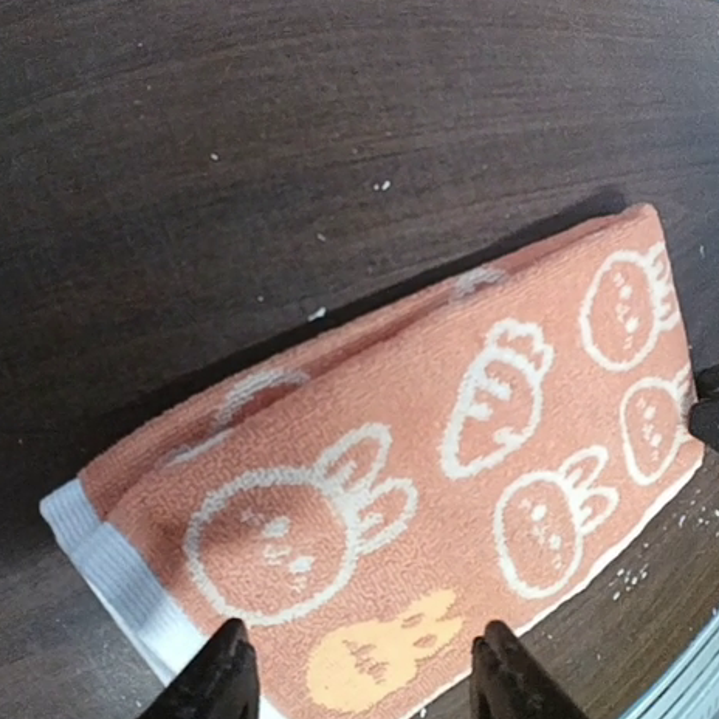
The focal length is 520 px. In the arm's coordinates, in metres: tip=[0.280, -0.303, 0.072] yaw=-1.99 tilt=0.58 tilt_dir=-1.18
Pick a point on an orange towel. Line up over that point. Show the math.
Orange towel: at (423, 476)
Where the gripper would land: (295, 570)
Error right in the picture ≈ 0.041 m
Error up in the picture ≈ 0.023 m
Picture right, in the arm's axes = (cos(yaw), sin(yaw)) = (cos(-1.99), sin(-1.99)) = (-0.407, -0.913)
Picture up, in the arm's axes = (-sin(yaw), cos(yaw)) = (0.913, -0.407)
Move = error right × picture right + error up × picture up = 0.041 × (-0.407, -0.913) + 0.023 × (0.913, -0.407) = (0.004, -0.047) m
New position = tip + move = (0.280, -0.303) + (0.004, -0.047) = (0.284, -0.350) m
Length of the move = √(0.004² + (-0.047)²) = 0.047 m
Already lined up (within 0.02 m)? 0.047 ≥ 0.02, so no
